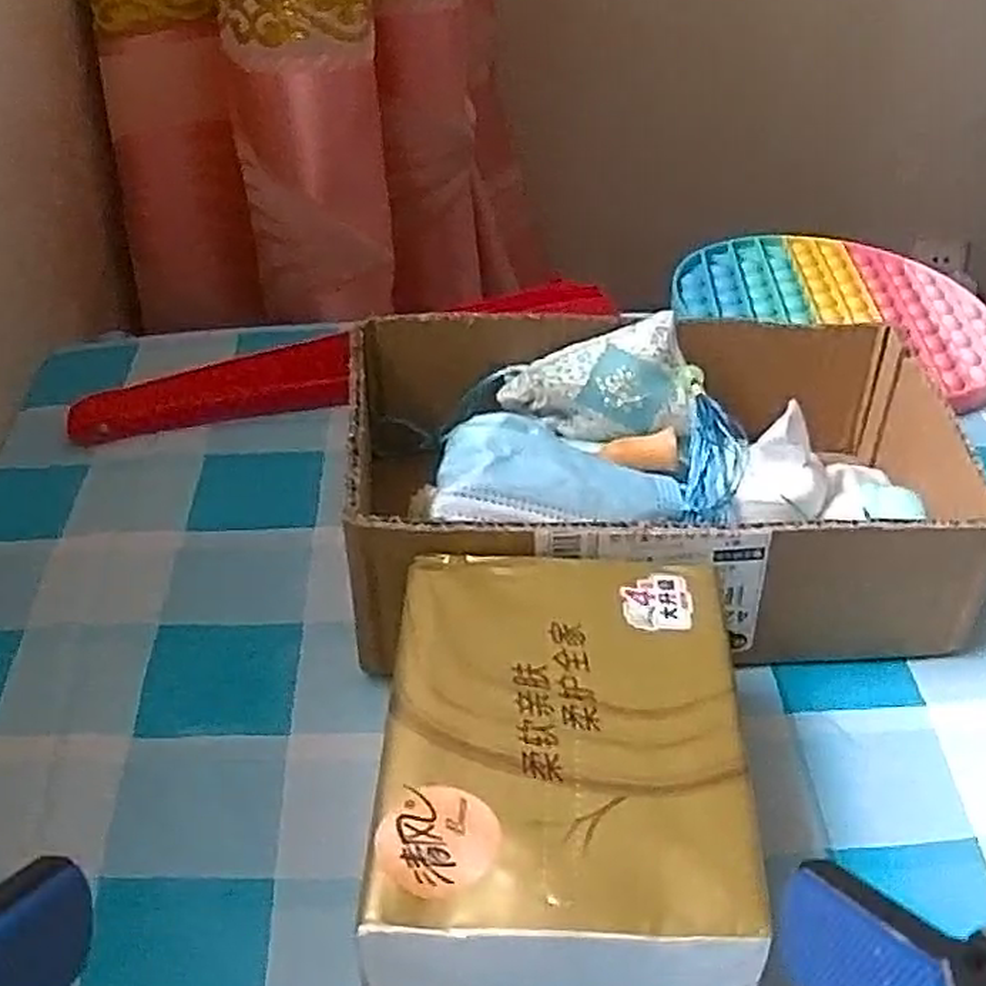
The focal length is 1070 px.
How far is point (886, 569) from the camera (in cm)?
33.4
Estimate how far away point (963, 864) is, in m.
0.301
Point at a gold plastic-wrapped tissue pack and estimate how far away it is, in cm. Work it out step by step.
Position in the image: (564, 815)
Edge pixels: (374, 804), (755, 804)
Span in the image = 755 - 374 = 381 px
Actual span ~ 9.3 cm
Depth = focal length * actual span / span in the image = 1070 * 9.3 / 381 = 26.1 cm
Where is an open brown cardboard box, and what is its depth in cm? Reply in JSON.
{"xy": [861, 572], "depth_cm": 33.5}
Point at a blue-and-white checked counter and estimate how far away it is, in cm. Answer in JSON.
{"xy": [194, 657], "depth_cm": 38.1}
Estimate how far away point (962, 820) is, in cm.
31.3
